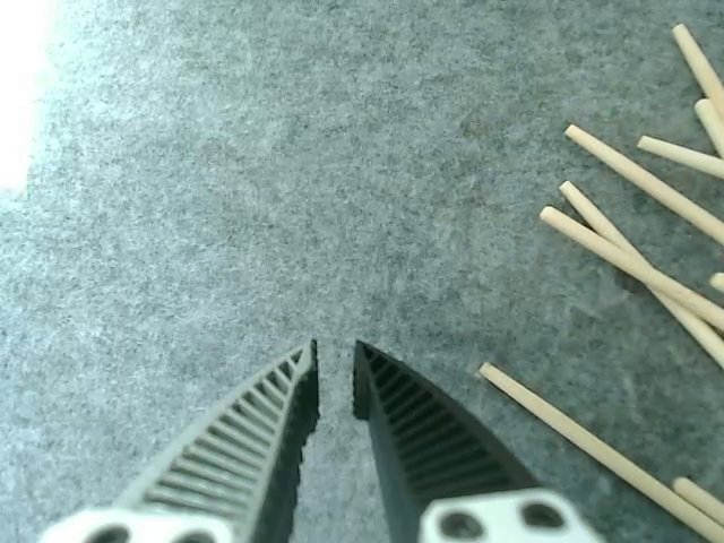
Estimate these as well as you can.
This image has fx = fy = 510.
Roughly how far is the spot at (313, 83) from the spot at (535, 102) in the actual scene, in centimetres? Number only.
9.0
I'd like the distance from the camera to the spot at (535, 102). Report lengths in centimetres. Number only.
19.9
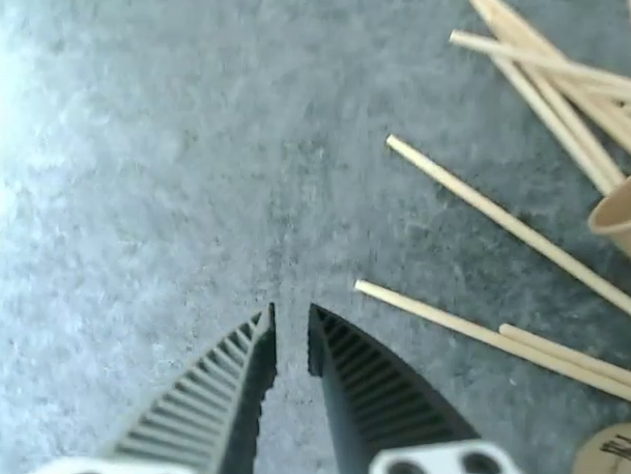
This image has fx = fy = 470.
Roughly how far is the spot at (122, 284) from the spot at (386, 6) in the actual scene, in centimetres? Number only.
20.1
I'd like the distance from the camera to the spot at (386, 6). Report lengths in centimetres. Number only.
24.9
